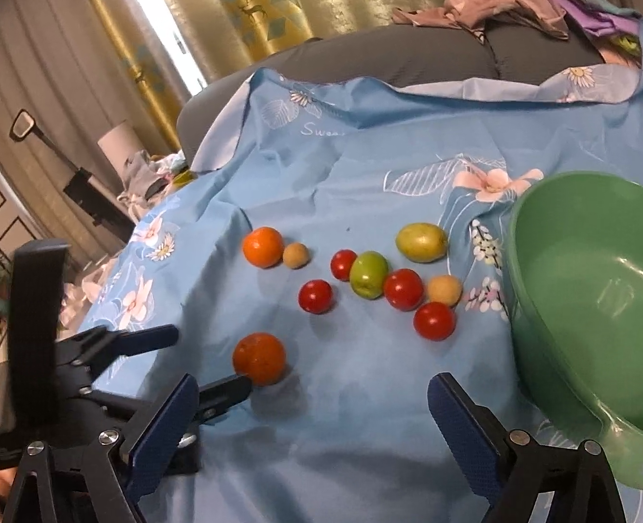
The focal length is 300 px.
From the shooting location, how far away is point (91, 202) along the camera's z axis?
107.1cm

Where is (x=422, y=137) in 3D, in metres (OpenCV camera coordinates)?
(0.160, -0.200, 0.428)

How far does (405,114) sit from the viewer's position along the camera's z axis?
50.2 cm

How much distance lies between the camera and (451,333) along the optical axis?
0.613 ft

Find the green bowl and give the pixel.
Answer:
[556, 346]

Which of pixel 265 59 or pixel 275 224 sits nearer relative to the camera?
pixel 275 224

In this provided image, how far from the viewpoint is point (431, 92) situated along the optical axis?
0.460 metres

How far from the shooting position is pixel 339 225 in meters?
0.335

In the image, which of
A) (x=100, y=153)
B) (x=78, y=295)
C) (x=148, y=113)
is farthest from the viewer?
(x=100, y=153)

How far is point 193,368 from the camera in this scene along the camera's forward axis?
247 millimetres

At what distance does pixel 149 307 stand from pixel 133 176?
1.777 ft

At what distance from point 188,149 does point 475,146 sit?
667mm

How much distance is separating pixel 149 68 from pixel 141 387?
1209 mm

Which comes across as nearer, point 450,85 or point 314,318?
point 314,318

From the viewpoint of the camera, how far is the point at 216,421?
18.9cm

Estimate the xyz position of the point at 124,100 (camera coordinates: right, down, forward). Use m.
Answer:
(-0.859, -0.750, 0.970)

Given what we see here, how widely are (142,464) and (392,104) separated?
592 millimetres

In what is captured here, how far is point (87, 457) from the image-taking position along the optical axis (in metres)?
0.047
